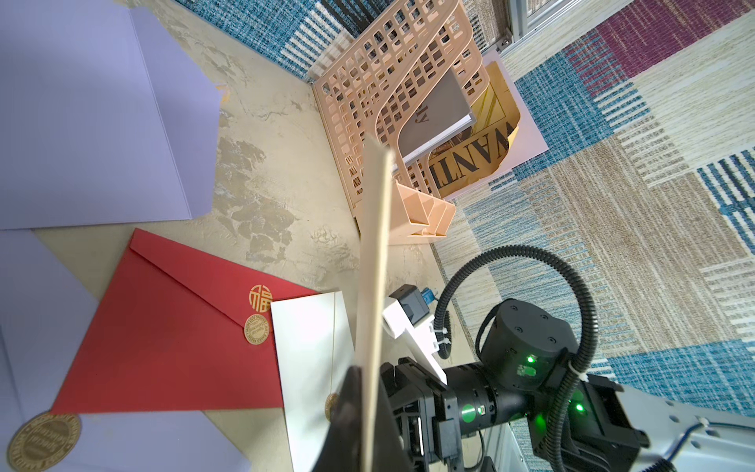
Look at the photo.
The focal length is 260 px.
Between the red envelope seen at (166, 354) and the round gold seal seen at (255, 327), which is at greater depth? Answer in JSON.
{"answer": "round gold seal"}
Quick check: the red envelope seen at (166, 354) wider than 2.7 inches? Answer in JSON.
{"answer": true}
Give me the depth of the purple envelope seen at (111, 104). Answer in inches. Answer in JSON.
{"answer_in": 8.6}
